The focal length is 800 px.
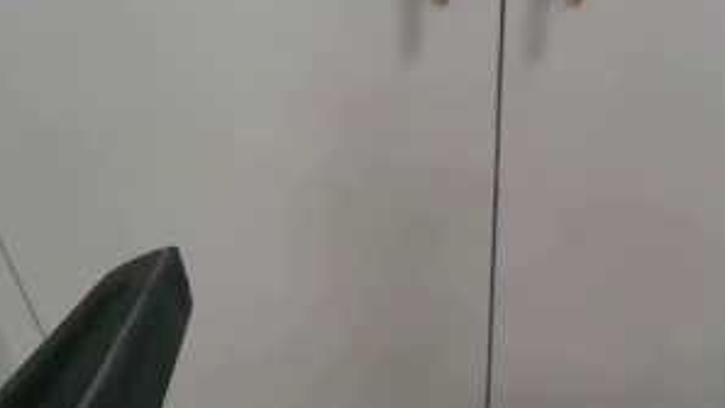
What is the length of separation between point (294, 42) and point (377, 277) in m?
0.205

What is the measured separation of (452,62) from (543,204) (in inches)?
5.24

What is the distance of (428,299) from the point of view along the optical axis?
662 mm

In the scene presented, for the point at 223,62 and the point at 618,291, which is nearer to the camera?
the point at 223,62

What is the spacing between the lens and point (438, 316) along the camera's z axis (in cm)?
67.2

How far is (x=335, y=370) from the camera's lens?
2.366 ft

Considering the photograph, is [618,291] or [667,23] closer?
[667,23]

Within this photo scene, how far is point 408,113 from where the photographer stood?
56.8 centimetres

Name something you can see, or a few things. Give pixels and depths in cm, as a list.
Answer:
- cabinet doors (501,101): 55.4 cm

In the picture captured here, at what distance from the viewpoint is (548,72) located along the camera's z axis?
21.23 inches

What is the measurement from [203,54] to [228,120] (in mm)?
49

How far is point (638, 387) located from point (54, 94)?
53.8 cm

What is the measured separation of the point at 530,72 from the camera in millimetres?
541

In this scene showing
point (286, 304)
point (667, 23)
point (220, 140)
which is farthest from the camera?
point (286, 304)

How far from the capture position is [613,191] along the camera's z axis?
58.6 centimetres

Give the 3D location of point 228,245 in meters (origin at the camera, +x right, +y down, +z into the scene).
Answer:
(-0.105, 0.034, 0.647)

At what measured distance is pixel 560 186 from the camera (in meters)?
0.589

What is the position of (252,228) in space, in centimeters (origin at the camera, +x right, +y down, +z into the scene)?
(-8.4, 2.0, 63.6)
